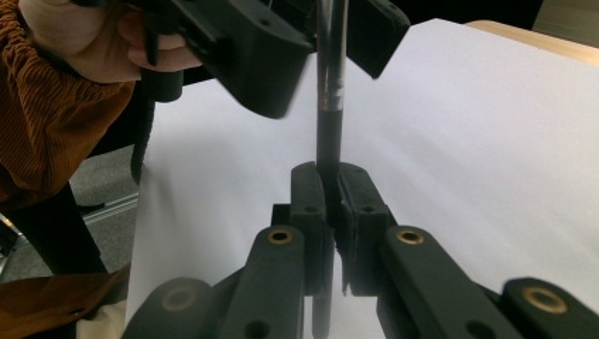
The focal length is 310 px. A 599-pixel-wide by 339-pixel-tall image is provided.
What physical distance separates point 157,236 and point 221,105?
0.21 m

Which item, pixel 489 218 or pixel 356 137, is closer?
pixel 489 218

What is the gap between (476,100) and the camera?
320 millimetres

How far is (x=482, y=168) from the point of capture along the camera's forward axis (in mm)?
246

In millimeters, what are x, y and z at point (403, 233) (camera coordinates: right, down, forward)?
(24, 15, 70)

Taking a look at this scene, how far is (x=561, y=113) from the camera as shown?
0.28m

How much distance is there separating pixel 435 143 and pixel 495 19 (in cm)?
101.5

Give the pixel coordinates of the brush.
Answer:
[329, 85]

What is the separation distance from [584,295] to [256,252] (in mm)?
198

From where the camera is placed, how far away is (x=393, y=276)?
0.06 m

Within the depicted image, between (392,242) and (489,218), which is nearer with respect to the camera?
(392,242)

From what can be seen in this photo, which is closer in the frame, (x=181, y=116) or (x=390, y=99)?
(x=390, y=99)

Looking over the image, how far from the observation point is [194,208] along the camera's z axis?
26.1 centimetres

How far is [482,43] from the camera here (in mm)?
422

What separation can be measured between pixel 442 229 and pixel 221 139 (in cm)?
23.6

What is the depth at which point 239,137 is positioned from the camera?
0.33 m

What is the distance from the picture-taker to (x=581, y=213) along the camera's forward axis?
0.664ft

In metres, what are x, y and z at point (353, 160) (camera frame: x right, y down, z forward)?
(0.050, -0.007, 0.278)
